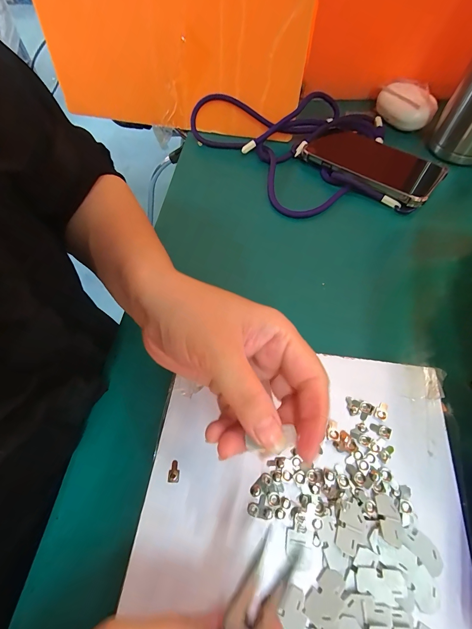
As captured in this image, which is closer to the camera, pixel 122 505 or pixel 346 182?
pixel 122 505

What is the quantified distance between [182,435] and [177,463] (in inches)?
0.73

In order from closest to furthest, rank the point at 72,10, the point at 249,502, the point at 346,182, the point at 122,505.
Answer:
1. the point at 249,502
2. the point at 122,505
3. the point at 346,182
4. the point at 72,10

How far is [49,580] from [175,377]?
0.502 feet

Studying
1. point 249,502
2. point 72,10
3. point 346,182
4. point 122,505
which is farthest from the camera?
point 72,10

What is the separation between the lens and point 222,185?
1.408 ft

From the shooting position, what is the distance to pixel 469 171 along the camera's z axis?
1.177ft

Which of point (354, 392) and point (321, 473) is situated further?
point (354, 392)

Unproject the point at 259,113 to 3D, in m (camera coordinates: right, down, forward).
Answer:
(0.033, -0.282, 0.396)

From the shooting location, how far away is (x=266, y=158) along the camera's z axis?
38.4 cm

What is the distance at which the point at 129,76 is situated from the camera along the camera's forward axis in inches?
16.48

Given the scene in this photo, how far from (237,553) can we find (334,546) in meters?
0.060

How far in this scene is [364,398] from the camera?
0.711ft

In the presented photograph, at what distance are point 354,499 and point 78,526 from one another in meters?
0.194

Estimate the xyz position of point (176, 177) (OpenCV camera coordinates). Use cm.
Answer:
(-9.6, -22.0, 45.6)

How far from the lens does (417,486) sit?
0.622 ft

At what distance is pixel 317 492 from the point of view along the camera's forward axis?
0.618ft

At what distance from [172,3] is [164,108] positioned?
110 millimetres

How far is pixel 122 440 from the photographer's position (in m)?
0.236

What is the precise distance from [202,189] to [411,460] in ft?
1.409

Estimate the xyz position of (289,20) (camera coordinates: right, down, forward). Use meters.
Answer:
(0.061, -0.334, 0.322)

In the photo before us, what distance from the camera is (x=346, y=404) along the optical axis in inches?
8.52

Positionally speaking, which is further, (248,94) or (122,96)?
(122,96)
